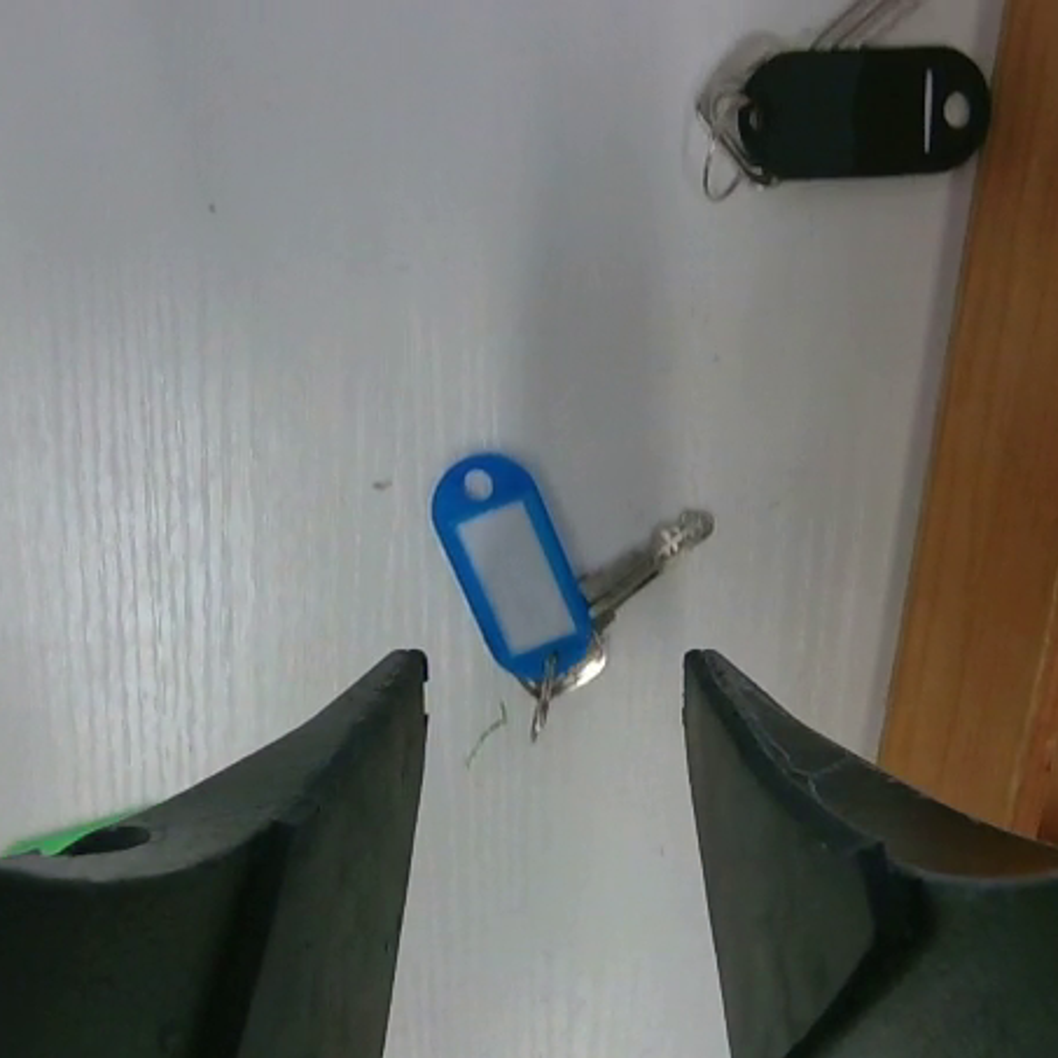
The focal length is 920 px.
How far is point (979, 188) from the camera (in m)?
0.17
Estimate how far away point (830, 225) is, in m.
0.17
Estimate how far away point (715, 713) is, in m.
0.12
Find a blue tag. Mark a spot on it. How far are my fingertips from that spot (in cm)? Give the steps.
Where the fingertips would meet: pixel (556, 666), depth ≈ 14.9 cm
Blue tag: pixel (491, 519), depth ≈ 18.3 cm
Ahead = object depth - fingertip depth = 18.3 - 14.9 = 3.4 cm
Right of the fingertips ≈ -1.3 cm
Down from the fingertips ≈ -2.6 cm
Total distance = √(ahead² + right² + down²) = √(3.4² + (-1.3)² + (-2.6)²) = 4.5 cm
